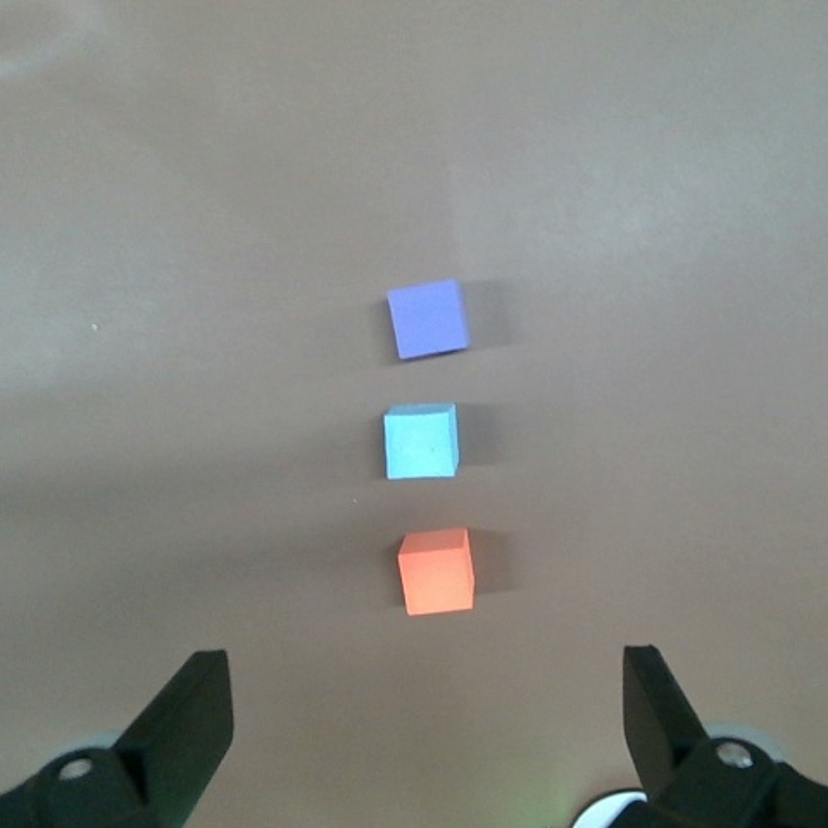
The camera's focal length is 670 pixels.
Q1. check: width of the sky-blue block at column 420, row 432 < 100 millimetres? True or false?
A1. True.

Q2. What's the camera depth reading for the orange block at column 435, row 559? (Unit: mm) Leave out the unit.
A2. 624

Q3. Judging by the image, how wide do you think the blue block at column 426, row 311 is? (Unit: mm) Leave out the unit.
A3. 63

Q4. Looking at the orange block at column 435, row 559, how wide is it? (Unit: mm) Leave out the unit.
A4. 68

